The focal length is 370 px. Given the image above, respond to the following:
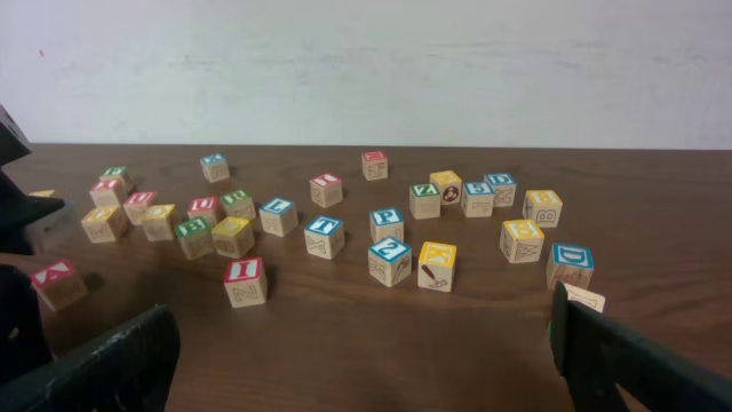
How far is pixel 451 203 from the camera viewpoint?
0.45m

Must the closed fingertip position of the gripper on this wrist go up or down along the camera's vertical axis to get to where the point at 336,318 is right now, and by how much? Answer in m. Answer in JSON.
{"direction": "down", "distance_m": 0.062}

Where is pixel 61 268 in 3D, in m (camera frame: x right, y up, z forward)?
(-0.281, -0.059, 0.342)

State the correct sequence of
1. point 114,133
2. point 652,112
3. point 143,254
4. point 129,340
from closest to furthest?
point 129,340 → point 143,254 → point 652,112 → point 114,133

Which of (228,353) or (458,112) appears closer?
(228,353)

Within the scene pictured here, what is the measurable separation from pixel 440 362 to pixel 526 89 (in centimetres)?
43.7

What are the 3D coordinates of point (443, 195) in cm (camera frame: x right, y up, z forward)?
(9.5, 1.1, 43.8)

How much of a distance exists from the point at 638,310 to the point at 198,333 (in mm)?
371

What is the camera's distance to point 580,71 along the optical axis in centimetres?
52.4

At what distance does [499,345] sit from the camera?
0.931 ft

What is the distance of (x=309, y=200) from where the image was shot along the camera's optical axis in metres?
0.48

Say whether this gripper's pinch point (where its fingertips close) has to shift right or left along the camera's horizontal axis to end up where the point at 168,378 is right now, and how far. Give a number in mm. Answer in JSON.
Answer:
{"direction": "left", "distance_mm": 46}

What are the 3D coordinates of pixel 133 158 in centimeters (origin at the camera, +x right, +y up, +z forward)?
(-39.7, 8.0, 63.9)

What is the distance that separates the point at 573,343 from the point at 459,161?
0.49 meters

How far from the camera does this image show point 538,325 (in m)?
0.30

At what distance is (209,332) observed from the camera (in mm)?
310

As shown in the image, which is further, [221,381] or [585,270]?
[585,270]

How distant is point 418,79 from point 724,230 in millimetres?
409

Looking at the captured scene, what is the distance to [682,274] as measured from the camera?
0.34 m

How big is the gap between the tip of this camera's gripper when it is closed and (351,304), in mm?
238

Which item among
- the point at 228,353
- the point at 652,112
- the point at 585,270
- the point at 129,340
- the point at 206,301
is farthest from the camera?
the point at 652,112

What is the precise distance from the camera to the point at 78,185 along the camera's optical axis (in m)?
0.56

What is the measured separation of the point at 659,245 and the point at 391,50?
41.3 centimetres

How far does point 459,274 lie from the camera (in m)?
0.35

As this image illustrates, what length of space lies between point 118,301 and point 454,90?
1.652ft

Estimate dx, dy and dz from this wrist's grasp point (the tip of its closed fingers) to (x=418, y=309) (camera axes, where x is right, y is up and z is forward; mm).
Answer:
(48, -55, 223)
